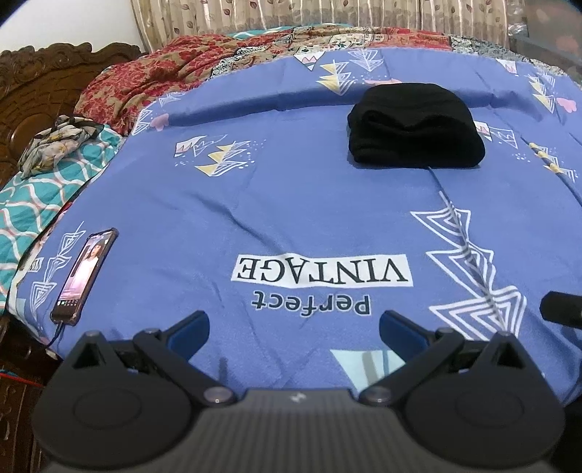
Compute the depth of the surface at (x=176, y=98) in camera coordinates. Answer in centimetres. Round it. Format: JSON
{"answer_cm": 68}
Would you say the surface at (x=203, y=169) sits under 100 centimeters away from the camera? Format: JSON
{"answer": true}
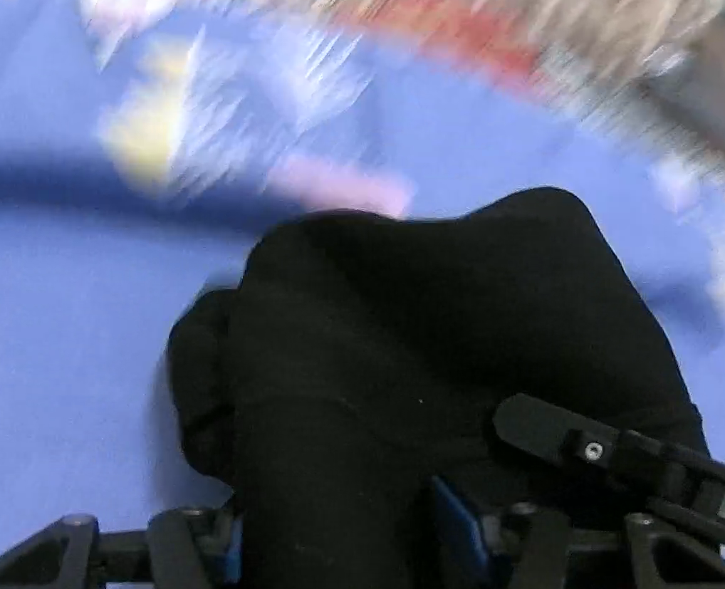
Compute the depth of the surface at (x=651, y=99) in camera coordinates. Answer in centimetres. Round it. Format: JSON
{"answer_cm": 110}
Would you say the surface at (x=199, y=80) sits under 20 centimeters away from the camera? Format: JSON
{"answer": false}
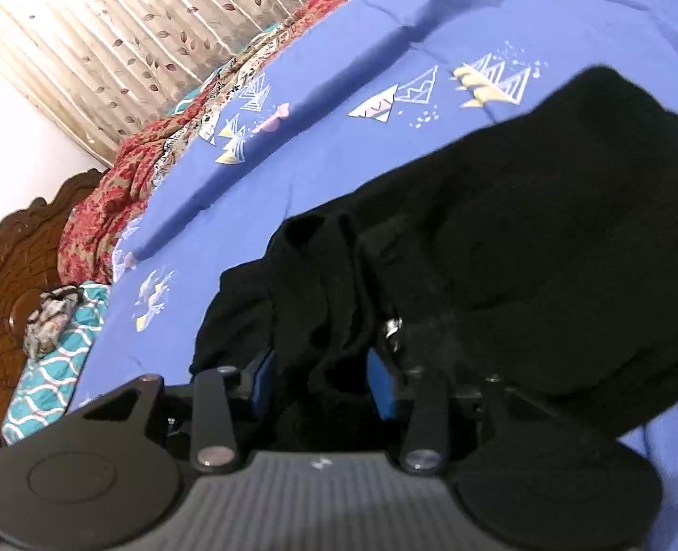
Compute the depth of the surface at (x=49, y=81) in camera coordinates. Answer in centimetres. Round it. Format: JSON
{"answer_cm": 106}
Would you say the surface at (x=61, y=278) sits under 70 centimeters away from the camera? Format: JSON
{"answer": false}
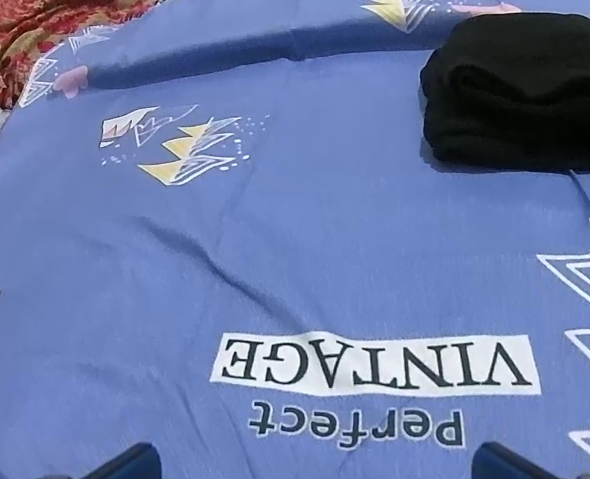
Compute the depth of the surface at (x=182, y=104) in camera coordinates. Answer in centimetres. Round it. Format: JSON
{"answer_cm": 59}
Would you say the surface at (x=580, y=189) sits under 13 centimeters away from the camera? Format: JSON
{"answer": false}
